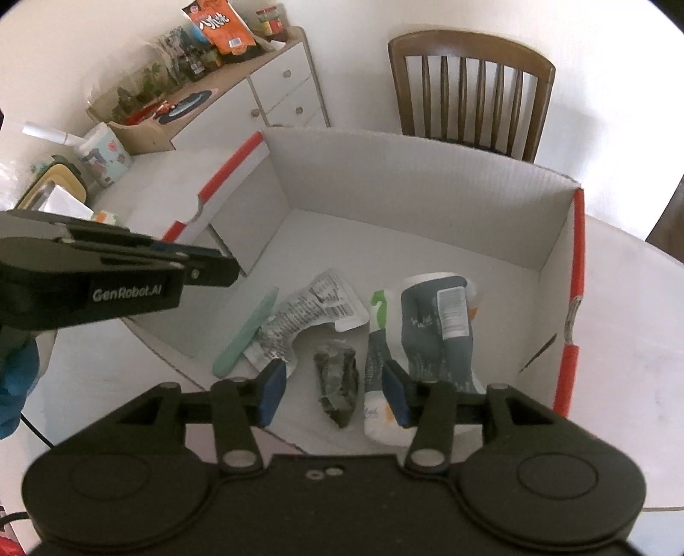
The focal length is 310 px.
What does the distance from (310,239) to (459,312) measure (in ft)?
0.587

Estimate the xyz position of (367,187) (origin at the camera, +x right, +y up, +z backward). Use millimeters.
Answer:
(27, 86, -263)

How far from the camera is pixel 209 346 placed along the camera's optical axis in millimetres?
271

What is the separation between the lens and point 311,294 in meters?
0.261

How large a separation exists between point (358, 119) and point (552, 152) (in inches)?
23.98

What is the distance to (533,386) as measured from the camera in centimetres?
15.3

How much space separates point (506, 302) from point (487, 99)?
26.96 inches

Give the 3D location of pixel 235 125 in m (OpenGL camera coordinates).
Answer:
(-0.232, 0.374, -0.631)

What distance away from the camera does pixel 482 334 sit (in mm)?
226

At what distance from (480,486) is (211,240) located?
0.252 meters

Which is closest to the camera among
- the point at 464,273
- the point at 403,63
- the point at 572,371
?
the point at 572,371

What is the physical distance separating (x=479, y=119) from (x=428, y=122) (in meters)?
0.142

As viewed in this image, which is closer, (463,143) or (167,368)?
(167,368)

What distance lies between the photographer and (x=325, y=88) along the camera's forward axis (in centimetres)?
84.6

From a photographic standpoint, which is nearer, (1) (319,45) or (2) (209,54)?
(2) (209,54)

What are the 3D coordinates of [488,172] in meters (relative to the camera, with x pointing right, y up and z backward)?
(0.106, 0.080, -0.190)

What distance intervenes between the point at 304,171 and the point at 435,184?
0.122 meters

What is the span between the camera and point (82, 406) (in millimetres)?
266

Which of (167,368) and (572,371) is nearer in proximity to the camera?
(572,371)

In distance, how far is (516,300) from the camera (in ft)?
0.761

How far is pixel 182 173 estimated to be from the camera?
0.452 metres

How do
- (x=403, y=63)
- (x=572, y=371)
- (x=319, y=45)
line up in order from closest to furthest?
(x=572, y=371)
(x=403, y=63)
(x=319, y=45)

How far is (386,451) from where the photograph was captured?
0.198m
